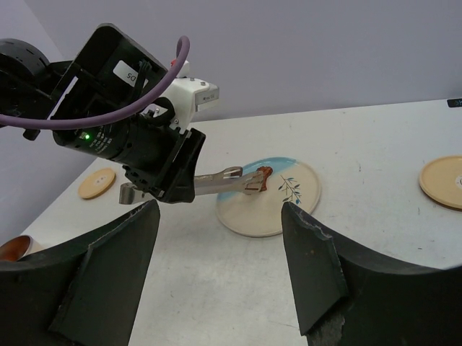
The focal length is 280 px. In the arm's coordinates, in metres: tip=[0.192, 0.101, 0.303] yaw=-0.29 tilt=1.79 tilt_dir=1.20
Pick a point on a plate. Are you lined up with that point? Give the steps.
Plate: at (250, 215)
Where the gripper would land if lowered vertically: below the picture
Error right in the picture ≈ -0.051 m
Error up in the picture ≈ 0.265 m
Picture right, in the arm's axes = (cos(yaw), sin(yaw)) = (cos(-0.29), sin(-0.29)) = (0.958, -0.286)
Picture up, in the arm's axes = (-sin(yaw), cos(yaw)) = (0.286, 0.958)
Move = error right × picture right + error up × picture up = -0.051 × (0.958, -0.286) + 0.265 × (0.286, 0.958) = (0.027, 0.268) m
New position = tip + move = (0.192, 0.101) + (0.027, 0.268) = (0.219, 0.369) m
Distance to move = √(0.027² + 0.268²) = 0.269 m
Lined up (within 0.02 m)? 0.269 ≥ 0.02, so no
